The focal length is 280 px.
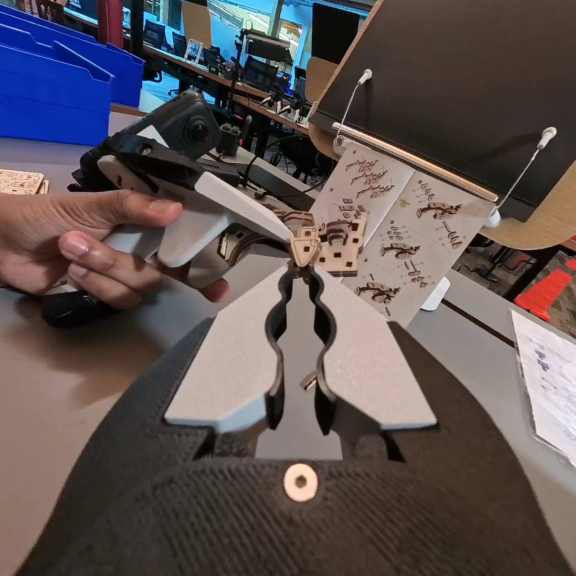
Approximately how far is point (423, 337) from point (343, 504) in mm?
301

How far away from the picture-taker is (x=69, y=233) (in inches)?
6.44

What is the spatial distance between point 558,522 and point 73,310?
34.9 cm

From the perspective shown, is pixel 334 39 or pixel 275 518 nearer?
pixel 275 518

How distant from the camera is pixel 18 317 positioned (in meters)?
0.19

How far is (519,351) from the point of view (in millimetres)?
349

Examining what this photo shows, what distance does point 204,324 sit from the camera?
9.5 cm

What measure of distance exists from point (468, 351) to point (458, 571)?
1.106 ft

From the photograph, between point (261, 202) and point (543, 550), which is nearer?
point (543, 550)

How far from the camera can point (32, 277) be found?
19.0 centimetres

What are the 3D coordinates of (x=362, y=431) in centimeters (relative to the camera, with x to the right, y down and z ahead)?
(1.8, 3.5, 6.6)

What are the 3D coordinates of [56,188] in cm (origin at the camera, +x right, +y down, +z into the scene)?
(-25.9, -11.3, 32.9)

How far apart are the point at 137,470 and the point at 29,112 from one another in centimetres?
52.0

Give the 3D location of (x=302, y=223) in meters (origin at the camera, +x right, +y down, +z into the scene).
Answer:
(0.010, -0.040, 0.169)

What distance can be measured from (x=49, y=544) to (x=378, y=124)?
40.2 centimetres

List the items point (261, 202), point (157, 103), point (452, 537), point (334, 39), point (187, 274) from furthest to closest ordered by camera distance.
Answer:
1. point (334, 39)
2. point (157, 103)
3. point (261, 202)
4. point (187, 274)
5. point (452, 537)

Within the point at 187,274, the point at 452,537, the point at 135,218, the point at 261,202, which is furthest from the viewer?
the point at 261,202

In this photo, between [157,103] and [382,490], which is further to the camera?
[157,103]

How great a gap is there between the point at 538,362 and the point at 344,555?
1.435 feet

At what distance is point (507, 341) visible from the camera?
36.1cm

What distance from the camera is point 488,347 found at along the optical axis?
338 millimetres

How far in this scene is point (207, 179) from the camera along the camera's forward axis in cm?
16.2

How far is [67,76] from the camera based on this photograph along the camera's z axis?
0.38 meters
